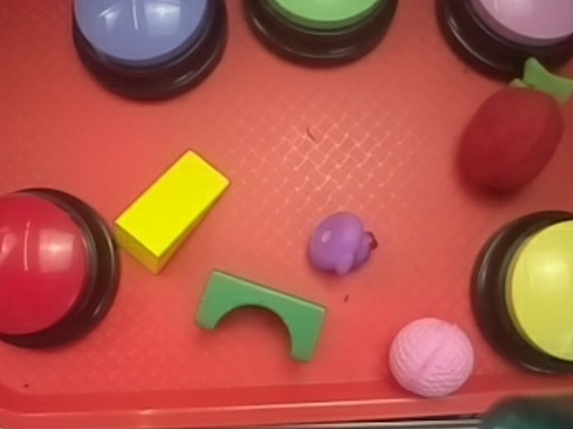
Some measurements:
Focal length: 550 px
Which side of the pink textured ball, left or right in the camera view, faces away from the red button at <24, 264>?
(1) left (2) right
2
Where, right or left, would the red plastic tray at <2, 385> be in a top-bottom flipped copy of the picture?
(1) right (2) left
2
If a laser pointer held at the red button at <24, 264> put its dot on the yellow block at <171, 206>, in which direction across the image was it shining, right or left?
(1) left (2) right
2
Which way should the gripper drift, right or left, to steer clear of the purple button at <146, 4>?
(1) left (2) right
2
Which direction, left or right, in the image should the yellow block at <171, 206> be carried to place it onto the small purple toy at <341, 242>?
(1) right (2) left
1
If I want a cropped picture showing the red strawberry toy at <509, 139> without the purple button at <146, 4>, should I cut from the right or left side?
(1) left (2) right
1
